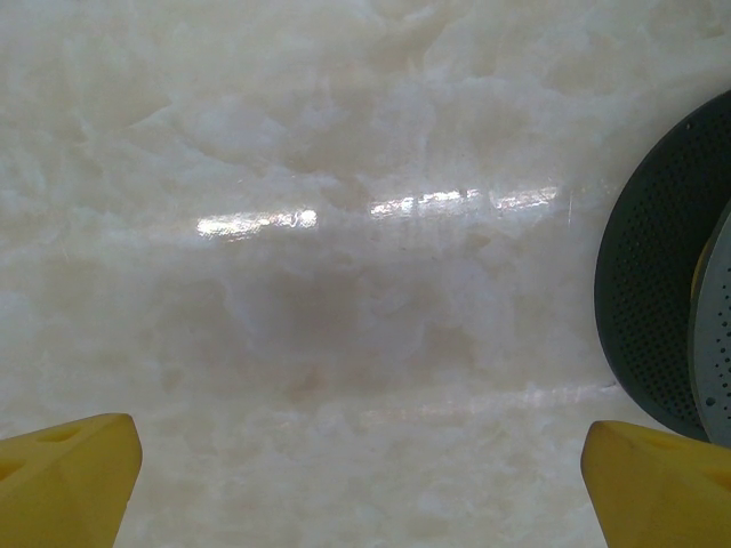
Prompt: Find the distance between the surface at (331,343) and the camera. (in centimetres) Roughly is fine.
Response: around 23 centimetres

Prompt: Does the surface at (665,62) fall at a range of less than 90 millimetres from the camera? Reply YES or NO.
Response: NO

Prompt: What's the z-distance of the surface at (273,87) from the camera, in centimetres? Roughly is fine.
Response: around 21 centimetres

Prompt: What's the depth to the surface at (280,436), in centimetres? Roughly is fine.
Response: around 24 centimetres

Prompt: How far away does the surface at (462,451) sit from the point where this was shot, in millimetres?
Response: around 246 millimetres

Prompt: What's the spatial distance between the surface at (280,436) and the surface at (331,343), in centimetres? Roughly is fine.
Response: around 6 centimetres

